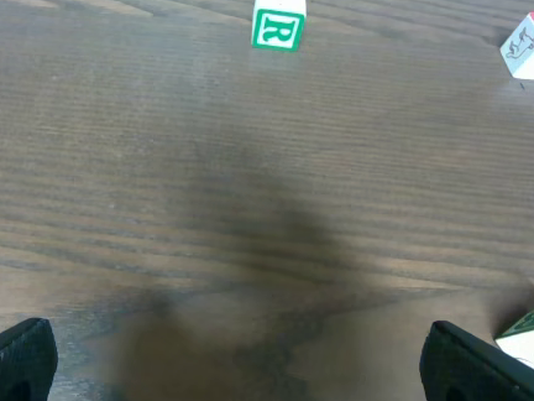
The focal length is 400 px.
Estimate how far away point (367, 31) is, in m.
0.28
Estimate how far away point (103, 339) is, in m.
0.17
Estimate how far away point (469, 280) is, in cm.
19.8
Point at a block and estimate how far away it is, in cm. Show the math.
Pixel: (279, 0)
Opposite edges: (253, 12), (305, 17)
Span in pixels = √((305 - 253)² + (17 - 12)²) = 52 px
Real span ≈ 3.1 cm
Distance from the camera = focal length · real span / span in pixels = 400 · 3.1 / 52 = 23.8 cm
